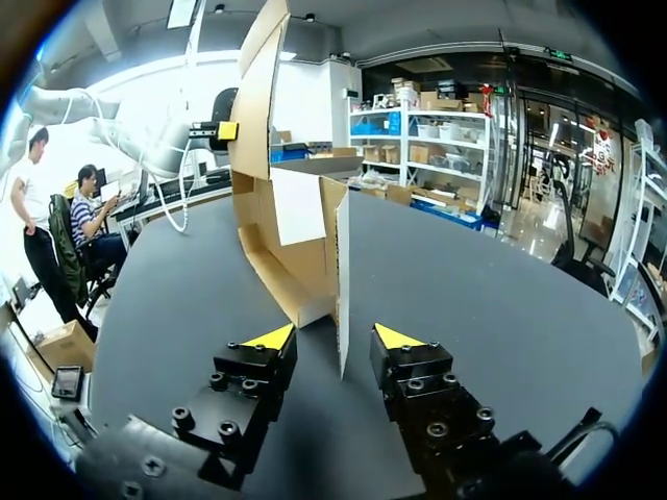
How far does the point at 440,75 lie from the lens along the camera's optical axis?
105.75 inches

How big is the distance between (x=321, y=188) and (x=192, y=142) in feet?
1.260

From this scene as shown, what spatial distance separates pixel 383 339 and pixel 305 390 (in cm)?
9.0

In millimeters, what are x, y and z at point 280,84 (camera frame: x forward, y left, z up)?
(2734, 894, 2680)

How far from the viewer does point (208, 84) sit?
2065mm

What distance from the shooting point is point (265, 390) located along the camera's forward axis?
0.214 feet

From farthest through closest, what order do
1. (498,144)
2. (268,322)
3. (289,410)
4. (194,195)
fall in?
1. (498,144)
2. (194,195)
3. (268,322)
4. (289,410)

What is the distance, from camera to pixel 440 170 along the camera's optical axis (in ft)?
7.326

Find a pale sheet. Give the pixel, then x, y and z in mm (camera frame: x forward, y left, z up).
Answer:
[297,205], at (155, 28, 32)

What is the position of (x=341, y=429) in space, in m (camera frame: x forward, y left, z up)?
(0.112, -0.004, -0.121)

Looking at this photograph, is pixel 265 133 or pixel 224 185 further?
pixel 224 185

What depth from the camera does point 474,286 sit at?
0.811ft

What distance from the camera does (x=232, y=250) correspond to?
349 mm

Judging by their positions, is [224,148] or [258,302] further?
[224,148]

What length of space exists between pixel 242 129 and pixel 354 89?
13.640 feet

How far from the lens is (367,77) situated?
10.392 ft

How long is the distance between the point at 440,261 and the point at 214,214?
569mm

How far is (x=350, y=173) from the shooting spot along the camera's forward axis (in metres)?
2.466
